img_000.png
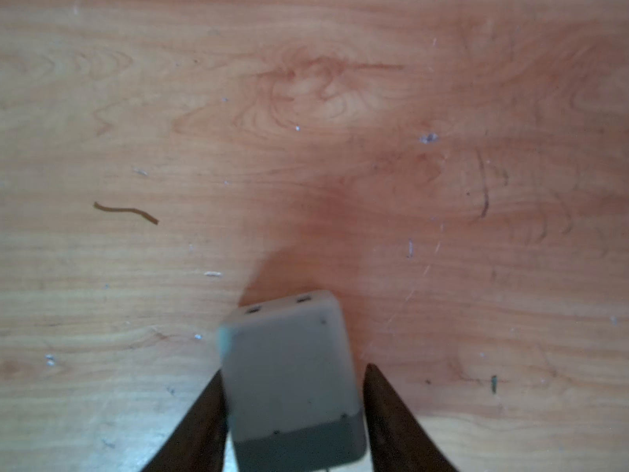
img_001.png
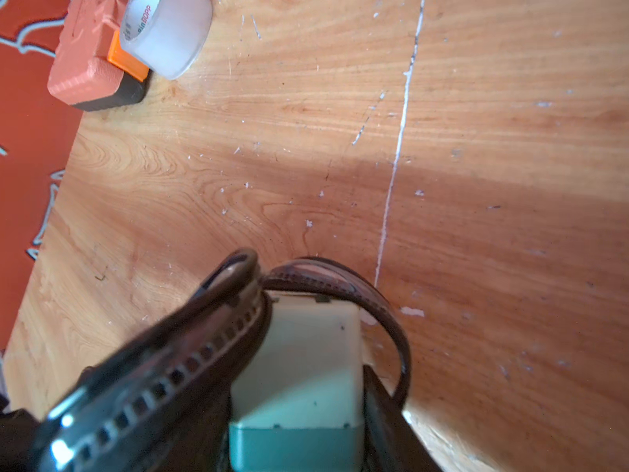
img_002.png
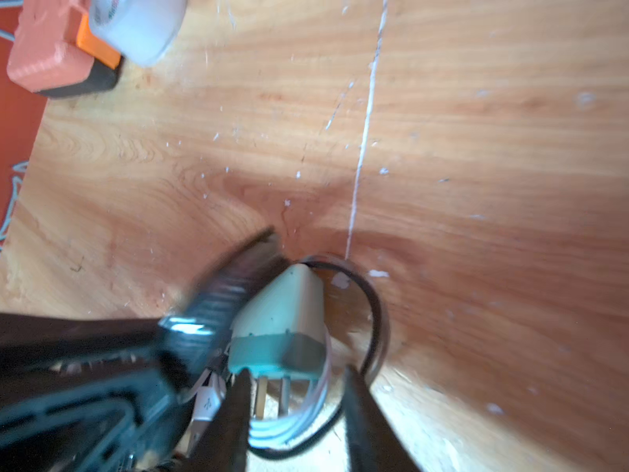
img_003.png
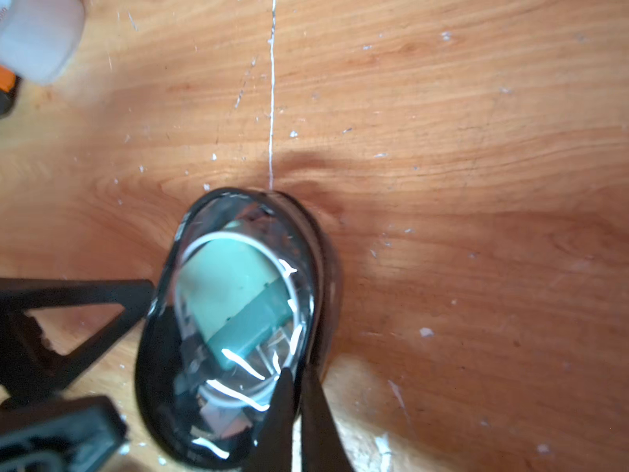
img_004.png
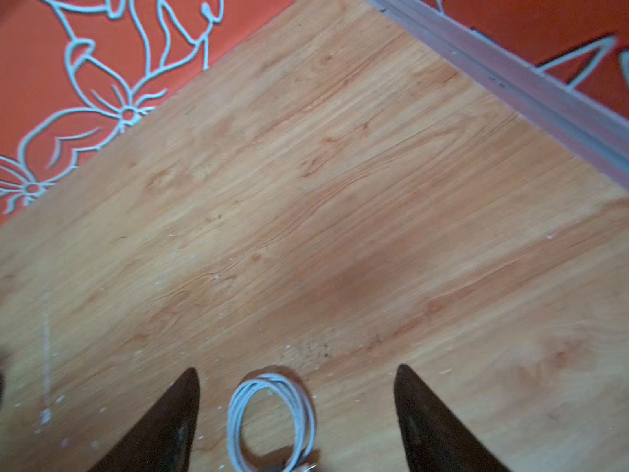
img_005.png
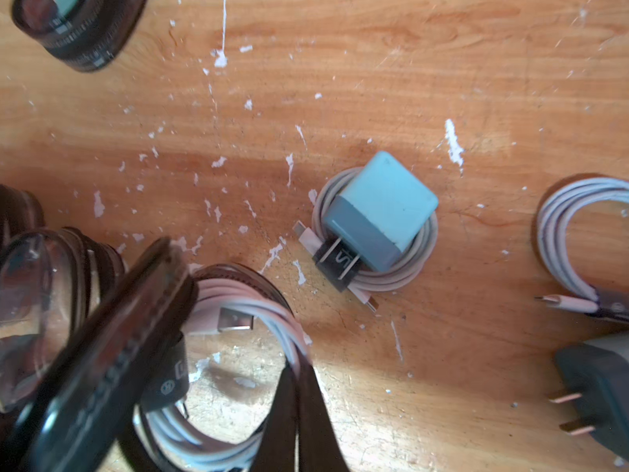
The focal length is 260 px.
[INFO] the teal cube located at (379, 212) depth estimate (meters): 0.133
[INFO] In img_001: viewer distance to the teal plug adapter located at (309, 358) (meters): 0.074
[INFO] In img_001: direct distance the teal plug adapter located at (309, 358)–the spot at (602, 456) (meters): 0.100
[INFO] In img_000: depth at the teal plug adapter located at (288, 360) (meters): 0.081
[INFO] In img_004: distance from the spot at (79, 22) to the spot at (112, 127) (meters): 0.152
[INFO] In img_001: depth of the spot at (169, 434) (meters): 0.053
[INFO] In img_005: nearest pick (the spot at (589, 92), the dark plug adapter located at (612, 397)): dark plug adapter located at (612, 397)
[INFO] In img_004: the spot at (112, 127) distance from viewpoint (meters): 0.458
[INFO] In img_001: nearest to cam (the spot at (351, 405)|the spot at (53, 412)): spot at (53, 412)
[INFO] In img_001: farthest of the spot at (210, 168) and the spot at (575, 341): spot at (210, 168)
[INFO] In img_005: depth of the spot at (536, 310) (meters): 0.151
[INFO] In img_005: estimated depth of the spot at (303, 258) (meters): 0.170
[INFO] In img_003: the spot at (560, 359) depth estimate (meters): 0.099
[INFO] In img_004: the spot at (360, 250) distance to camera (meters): 0.232
